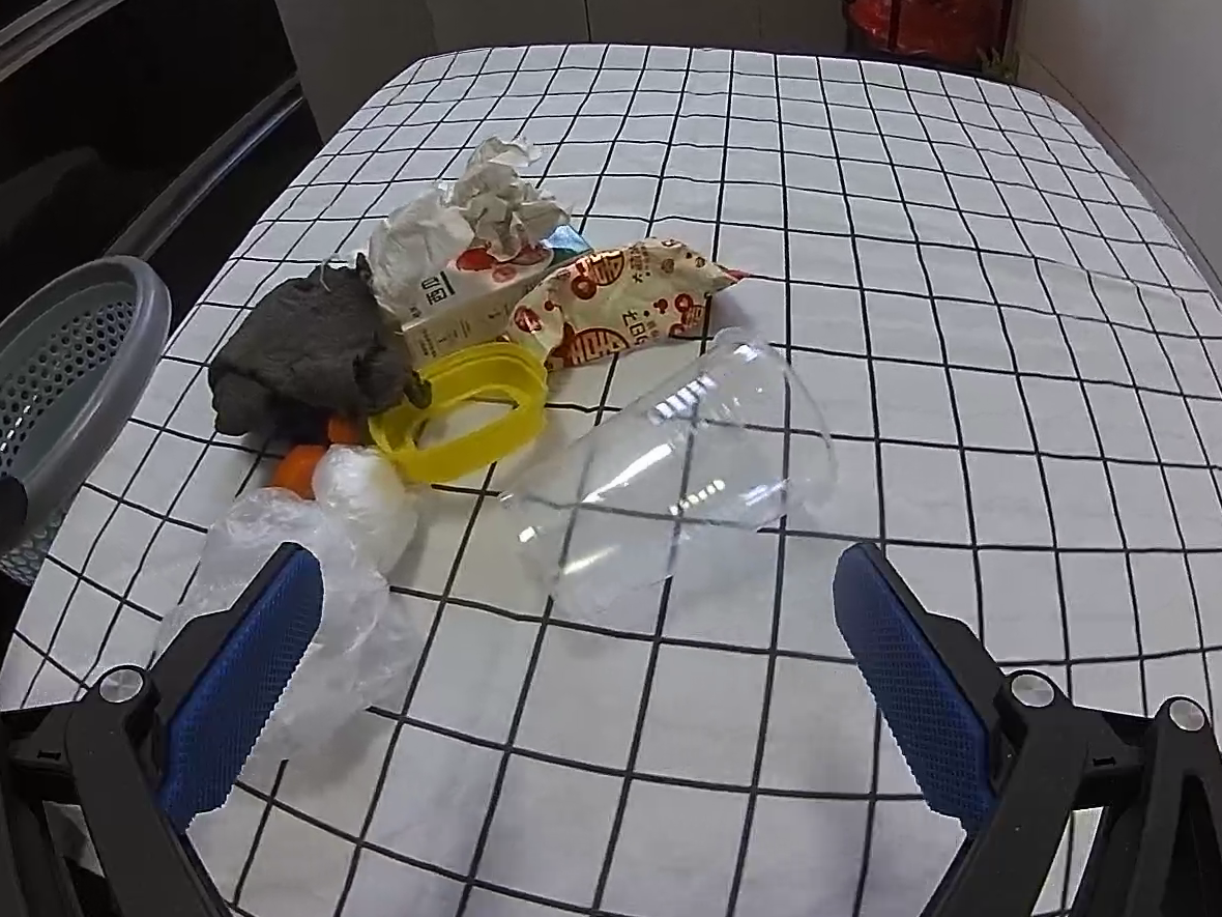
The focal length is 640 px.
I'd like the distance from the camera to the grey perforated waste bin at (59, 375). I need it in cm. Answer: around 43.0 centimetres
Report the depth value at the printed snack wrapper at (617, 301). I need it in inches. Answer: around 10.9 inches
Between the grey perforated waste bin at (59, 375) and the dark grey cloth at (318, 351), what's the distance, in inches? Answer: around 15.5 inches
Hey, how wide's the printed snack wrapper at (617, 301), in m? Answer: around 0.045 metres
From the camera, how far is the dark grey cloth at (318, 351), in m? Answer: around 0.257 metres
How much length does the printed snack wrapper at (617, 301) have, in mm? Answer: around 102 millimetres
